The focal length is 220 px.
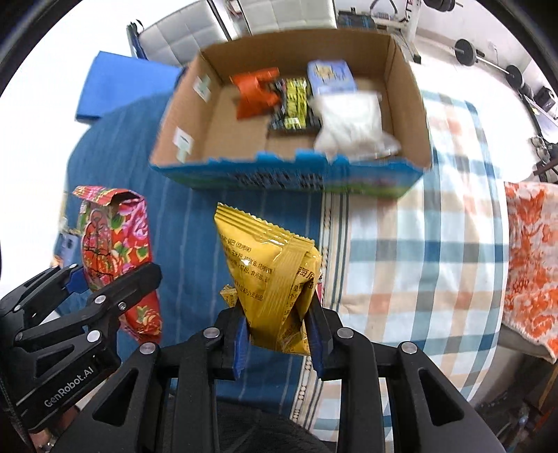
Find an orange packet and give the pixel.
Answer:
[254, 92]

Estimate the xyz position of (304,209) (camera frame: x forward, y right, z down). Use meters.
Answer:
(0.273, 0.036, -0.036)

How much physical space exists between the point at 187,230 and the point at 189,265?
0.054 m

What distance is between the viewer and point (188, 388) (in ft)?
0.158

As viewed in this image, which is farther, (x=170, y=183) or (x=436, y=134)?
(x=170, y=183)

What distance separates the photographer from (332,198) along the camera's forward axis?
0.873 ft

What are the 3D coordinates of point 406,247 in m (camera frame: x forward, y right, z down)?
(0.236, 0.163, 0.012)

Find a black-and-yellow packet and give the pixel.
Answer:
(295, 103)

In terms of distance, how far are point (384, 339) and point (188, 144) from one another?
0.395m

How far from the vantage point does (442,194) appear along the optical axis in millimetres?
227

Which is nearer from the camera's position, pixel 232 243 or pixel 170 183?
pixel 232 243

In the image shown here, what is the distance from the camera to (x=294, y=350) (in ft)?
0.324

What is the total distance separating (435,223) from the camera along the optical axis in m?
0.228

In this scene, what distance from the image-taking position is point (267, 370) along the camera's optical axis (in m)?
0.253

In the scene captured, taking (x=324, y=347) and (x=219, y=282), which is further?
(x=219, y=282)

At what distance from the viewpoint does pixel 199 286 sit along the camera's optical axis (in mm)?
289

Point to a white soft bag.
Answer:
[348,120]

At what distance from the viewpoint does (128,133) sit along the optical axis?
0.370m

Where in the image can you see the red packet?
(111, 244)

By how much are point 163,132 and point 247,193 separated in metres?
0.152

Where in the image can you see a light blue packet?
(331, 75)

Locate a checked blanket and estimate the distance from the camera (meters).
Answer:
(418, 244), 0.232 meters

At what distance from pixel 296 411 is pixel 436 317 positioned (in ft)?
0.780
